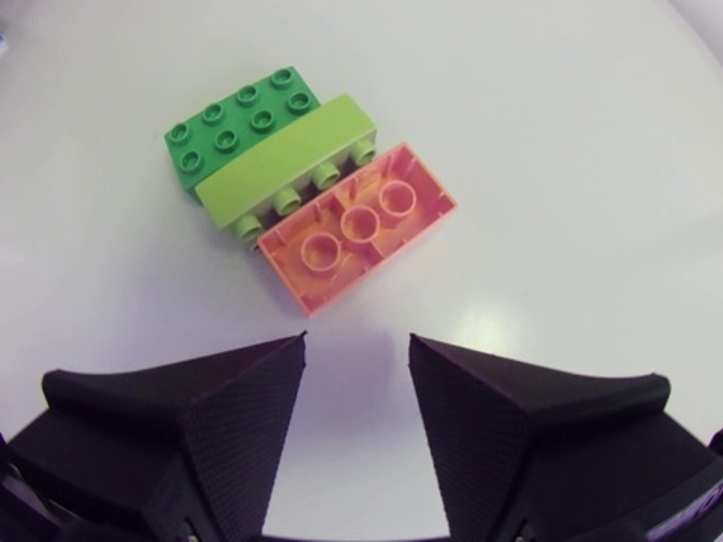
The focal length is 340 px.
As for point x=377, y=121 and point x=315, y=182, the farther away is point x=377, y=121.
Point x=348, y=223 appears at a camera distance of 116 millimetres.
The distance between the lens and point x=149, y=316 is 125 millimetres.
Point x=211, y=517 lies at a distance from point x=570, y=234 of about 173 millimetres.
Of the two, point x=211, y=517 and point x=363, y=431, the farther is point x=363, y=431.
